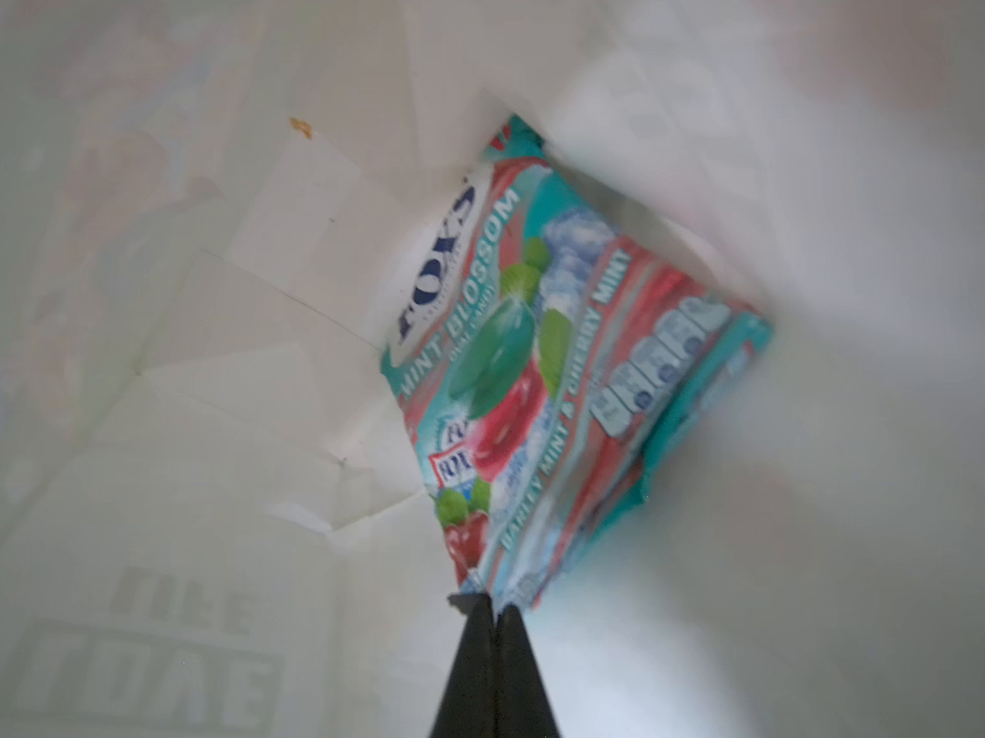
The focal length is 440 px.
What left/right and up/down correction puts the teal-red snack pouch near (x=543, y=361) dead ahead of the jaws, in mm? 17 mm to the right; 24 mm up
Report the distance the teal-red snack pouch near (x=543, y=361) lies ahead of the fingertips along the gripper's heading. [mm] 72 mm
